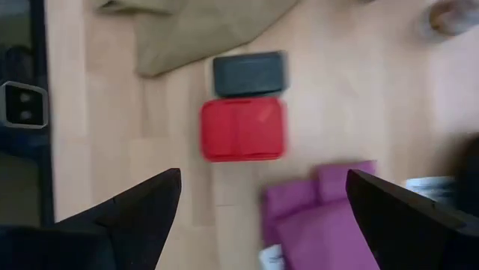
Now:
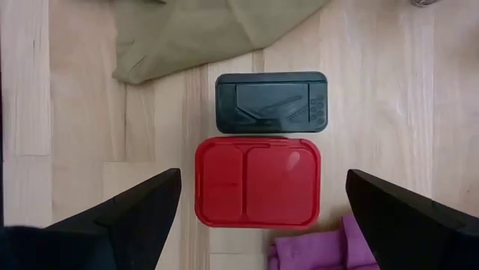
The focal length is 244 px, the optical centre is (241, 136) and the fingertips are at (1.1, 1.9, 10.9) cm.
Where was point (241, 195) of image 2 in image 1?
[233, 136]
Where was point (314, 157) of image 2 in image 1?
[279, 108]
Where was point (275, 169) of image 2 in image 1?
[254, 117]
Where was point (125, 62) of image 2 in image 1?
[143, 61]
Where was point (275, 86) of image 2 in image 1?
[251, 62]
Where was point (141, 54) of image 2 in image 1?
[155, 53]
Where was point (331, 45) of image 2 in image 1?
[302, 37]
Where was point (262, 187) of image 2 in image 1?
[246, 130]
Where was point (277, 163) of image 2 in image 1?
[255, 113]
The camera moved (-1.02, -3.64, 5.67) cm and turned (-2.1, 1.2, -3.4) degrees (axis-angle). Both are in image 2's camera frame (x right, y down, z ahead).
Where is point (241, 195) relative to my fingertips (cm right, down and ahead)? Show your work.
In image 1: (233, 136)
Lens distortion: small
With the camera's turn undone = (233, 136) rotated by (2.1, -1.2, 3.4) degrees = (228, 126)
Shift in y = 126 - 195 = -69 px
Pixels from centre = 126 - 136 = -10 px
Depth = (focal length * move down - pixels from centre * move ahead) / shift = (244 * (-3.64) - (-10) * 5.67) / (-69) = (-888.16 - (-56.7)) / (-69) = -831.46 / (-69) = 12.1 cm
Right of the camera = (x - centre x) * depth / focal length = (241 - 241) * 12.1 / 244 = 0.0 cm
Down from the camera = (y - centre y) * depth / focal length = (195 - 136) * 12.1 / 244 = 2.9 cm
Offset = (right, down, depth) - fingertips = (0.0, 2.9, 12.1) - (1.1, 1.9, 10.9) = (-1.1, 1.0, 1.2) cm
Between the fingers? maybe
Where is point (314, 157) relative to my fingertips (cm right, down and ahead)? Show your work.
In image 1: (279, 108)
Lens distortion: small
With the camera's turn undone = (279, 108) rotated by (2.1, -1.2, 3.4) degrees = (276, 101)
Shift in y = 101 - 157 = -56 px
Pixels from centre = 101 - 136 = -35 px
Depth = (focal length * move down - pixels from centre * move ahead) / shift = (244 * (-3.64) - (-35) * 5.67) / (-56) = (-888.16 - (-198.45)) / (-56) = -689.71 / (-56) = 12.3 cm
Right of the camera = (x - centre x) * depth / focal length = (314 - 241) * 12.3 / 244 = 3.7 cm
Down from the camera = (y - centre y) * depth / focal length = (157 - 136) * 12.3 / 244 = 1.1 cm
Offset = (right, down, depth) - fingertips = (3.7, 1.1, 12.3) - (1.1, 1.9, 10.9) = (2.6, -0.8, 1.4) cm
Between the fingers? no
